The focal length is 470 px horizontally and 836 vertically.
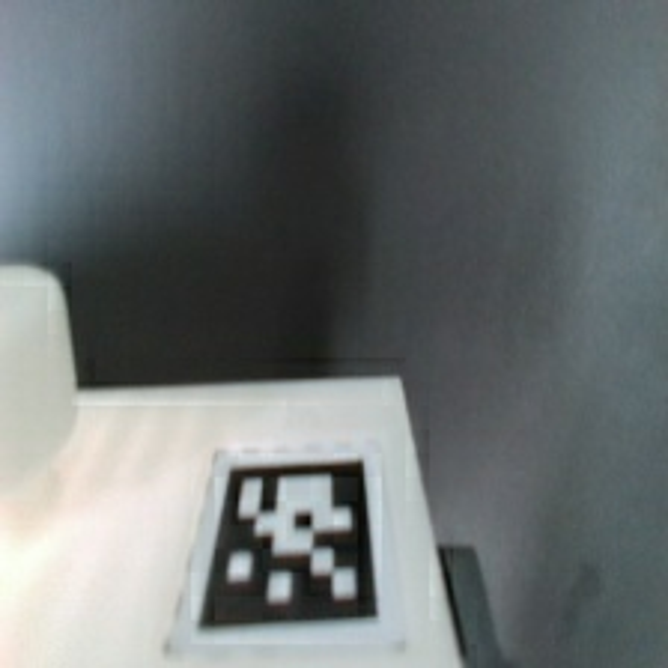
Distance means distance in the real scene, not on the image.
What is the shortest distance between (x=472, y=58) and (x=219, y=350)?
0.209 ft

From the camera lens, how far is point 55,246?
9.9 centimetres

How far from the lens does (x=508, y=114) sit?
0.316ft

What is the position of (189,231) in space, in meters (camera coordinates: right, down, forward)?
(-0.032, -0.012, 0.099)

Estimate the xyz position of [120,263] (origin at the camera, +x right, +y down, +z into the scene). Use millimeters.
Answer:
(-46, -8, 101)

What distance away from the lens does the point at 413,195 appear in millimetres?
99

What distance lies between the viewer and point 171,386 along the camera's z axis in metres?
0.11

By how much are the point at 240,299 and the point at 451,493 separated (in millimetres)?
56

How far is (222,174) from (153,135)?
14mm

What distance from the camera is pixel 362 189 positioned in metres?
0.10

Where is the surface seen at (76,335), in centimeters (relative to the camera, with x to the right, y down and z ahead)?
(-5.7, 0.1, 10.3)

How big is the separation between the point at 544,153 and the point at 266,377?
0.214 feet

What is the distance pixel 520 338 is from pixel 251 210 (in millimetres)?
61

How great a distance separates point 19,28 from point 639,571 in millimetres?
155

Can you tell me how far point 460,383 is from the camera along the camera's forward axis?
108 mm

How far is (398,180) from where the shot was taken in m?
0.10

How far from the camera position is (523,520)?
115 mm

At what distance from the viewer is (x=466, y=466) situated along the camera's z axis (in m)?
0.11
